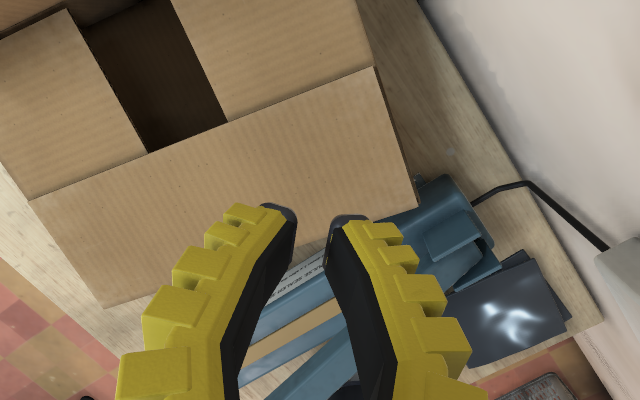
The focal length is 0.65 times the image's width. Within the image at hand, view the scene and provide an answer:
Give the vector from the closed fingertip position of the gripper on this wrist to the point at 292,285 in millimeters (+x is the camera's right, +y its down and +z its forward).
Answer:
(-30, 84, 393)

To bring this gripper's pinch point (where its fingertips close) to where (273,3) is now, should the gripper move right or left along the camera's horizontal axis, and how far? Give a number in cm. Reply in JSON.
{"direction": "left", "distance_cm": 3.3}

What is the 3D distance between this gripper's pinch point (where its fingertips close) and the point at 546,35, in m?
0.176

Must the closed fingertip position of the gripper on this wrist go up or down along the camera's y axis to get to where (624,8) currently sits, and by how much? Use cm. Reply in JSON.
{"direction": "up", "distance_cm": 8.3}

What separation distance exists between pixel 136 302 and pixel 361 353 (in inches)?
22.61

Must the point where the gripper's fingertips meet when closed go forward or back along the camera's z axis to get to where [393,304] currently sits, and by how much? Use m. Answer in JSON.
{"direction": "back", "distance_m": 0.022}

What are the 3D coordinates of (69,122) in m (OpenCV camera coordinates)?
(-0.219, -0.068, 0.369)

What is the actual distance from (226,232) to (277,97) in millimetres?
261

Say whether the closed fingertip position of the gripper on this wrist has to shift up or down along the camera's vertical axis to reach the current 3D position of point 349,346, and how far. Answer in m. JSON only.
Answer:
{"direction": "down", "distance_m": 0.120}

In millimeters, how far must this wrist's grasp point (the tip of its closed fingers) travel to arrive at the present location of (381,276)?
24

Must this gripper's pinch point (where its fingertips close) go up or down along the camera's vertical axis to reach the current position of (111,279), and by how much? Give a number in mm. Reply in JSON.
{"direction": "down", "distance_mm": 61}

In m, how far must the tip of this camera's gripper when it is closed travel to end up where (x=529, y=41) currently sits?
0.196

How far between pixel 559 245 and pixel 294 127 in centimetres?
39.3

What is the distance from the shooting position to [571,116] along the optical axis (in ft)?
0.801

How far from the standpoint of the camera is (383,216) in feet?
1.276

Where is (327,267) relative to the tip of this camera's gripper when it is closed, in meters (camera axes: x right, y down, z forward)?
(0.005, 0.001, 0.009)

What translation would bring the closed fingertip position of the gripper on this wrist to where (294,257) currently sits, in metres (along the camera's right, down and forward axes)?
(-0.031, 0.057, 0.438)

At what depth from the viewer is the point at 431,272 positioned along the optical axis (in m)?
0.414

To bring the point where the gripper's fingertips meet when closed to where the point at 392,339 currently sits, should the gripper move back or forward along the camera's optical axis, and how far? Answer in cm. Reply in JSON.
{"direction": "back", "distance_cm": 2.9}

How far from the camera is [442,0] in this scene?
35.3cm
